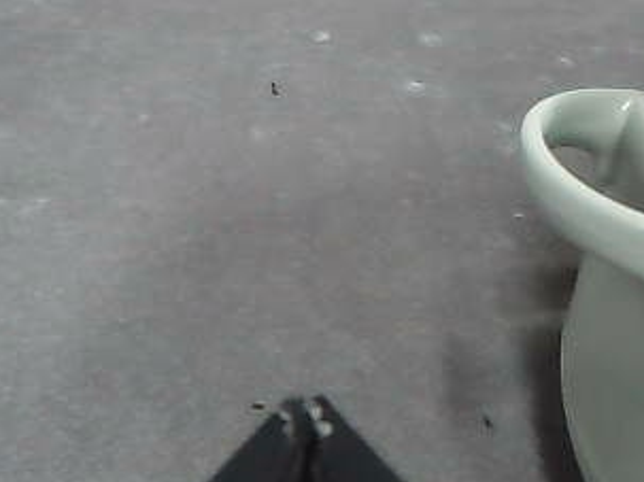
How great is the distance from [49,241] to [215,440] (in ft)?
0.425

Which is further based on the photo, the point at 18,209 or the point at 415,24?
the point at 415,24

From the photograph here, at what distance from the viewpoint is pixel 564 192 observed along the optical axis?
7.42 inches

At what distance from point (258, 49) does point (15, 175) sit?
18.3 cm

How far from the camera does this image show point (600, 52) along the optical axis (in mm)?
577

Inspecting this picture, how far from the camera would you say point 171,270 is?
369 millimetres

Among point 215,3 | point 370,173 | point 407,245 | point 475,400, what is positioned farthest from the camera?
point 215,3

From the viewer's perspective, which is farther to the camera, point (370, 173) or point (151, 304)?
point (370, 173)

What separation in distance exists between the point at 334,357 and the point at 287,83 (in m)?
0.227

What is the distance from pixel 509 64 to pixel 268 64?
138 mm

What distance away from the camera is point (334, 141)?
0.464 m

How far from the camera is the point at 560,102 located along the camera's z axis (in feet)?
0.743

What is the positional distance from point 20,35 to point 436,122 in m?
0.250

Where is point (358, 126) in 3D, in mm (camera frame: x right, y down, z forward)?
(18, -57, 478)

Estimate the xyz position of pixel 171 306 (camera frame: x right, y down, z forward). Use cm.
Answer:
(-5.5, 2.4, 35.0)

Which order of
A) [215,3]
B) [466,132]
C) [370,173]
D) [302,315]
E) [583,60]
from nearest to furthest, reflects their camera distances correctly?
[302,315] < [370,173] < [466,132] < [583,60] < [215,3]

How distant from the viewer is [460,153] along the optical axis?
0.460m

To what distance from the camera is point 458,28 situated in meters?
0.600

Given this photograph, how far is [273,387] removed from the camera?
316 millimetres

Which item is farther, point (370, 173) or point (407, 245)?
point (370, 173)

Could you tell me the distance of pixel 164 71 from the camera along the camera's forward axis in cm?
52.5

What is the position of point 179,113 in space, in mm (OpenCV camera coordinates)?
(-72, -64, 482)

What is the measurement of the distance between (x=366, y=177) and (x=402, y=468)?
0.577 ft
